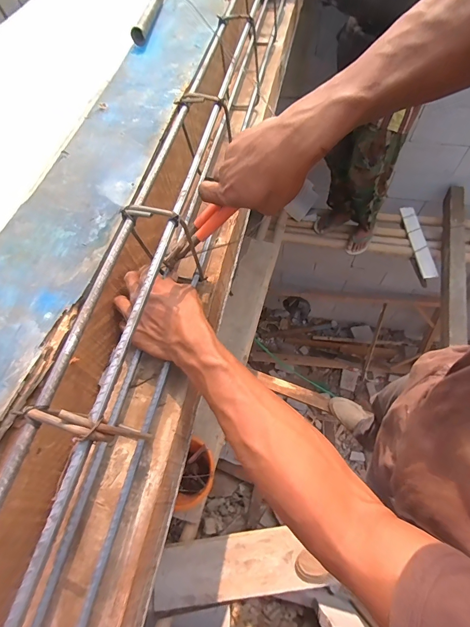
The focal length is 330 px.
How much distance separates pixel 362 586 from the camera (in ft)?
0.809

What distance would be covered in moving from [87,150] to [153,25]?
0.383 m

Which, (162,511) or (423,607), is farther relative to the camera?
(162,511)

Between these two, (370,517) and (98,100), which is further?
(98,100)

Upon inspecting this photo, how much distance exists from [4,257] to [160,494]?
335mm

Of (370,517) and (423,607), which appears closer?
(423,607)

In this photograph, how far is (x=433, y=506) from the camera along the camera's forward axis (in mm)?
307

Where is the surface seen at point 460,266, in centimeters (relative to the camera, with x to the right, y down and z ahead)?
(108.2, -22.7, 155.5)

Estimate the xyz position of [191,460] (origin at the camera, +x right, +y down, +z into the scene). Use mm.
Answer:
(-168, 572, 1292)

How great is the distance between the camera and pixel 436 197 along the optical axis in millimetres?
1974

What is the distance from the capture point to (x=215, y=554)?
1199 millimetres

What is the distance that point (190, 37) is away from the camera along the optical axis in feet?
2.061

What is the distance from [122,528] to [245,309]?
136.2 centimetres

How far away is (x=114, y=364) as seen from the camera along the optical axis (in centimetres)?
27.2

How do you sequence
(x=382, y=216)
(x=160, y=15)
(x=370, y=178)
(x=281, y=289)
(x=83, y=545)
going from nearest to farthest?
1. (x=83, y=545)
2. (x=160, y=15)
3. (x=370, y=178)
4. (x=382, y=216)
5. (x=281, y=289)

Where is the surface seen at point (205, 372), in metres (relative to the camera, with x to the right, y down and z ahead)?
(-0.031, 0.062, 0.353)

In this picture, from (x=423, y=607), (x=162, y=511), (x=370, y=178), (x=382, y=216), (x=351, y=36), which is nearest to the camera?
(x=423, y=607)

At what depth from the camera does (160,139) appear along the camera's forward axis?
492mm

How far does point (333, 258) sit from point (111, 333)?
2470mm

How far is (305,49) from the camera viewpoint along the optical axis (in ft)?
4.976

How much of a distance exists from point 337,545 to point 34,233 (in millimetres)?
467

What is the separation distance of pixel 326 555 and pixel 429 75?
0.403 metres

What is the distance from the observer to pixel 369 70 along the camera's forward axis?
0.873ft
